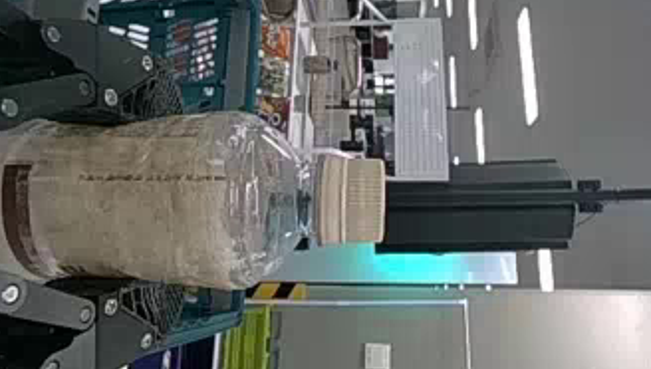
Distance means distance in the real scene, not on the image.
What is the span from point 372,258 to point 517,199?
951 millimetres

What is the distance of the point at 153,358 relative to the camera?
1699 millimetres

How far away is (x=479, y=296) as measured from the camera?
82.12 inches

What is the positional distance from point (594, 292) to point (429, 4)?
775.1 centimetres

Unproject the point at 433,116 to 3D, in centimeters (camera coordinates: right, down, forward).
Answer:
(41.0, -25.8, 162.8)

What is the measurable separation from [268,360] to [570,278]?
258.7 cm

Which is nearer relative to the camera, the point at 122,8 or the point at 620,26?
the point at 122,8

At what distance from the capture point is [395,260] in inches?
87.72

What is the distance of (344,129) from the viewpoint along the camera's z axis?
29.584 ft

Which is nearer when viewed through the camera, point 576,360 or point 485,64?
point 576,360

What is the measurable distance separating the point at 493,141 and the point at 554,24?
2.10 metres

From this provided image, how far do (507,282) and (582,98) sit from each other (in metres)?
1.96

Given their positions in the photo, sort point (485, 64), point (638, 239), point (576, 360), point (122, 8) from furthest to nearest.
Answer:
1. point (485, 64)
2. point (638, 239)
3. point (576, 360)
4. point (122, 8)

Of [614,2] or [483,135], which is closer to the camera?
[614,2]

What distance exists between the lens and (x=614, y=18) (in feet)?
9.41

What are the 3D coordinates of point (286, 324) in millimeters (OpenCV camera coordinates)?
(-199, 726, 2217)

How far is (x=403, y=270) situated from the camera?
220.9 centimetres

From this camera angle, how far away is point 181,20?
2.021ft

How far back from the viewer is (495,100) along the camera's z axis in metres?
5.85

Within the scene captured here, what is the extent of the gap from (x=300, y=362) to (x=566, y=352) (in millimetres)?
1282

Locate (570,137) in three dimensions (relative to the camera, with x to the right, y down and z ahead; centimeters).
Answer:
(200.3, -38.1, 345.1)

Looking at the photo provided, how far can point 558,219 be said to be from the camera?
1481 mm

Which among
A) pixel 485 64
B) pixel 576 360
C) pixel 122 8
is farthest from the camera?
pixel 485 64
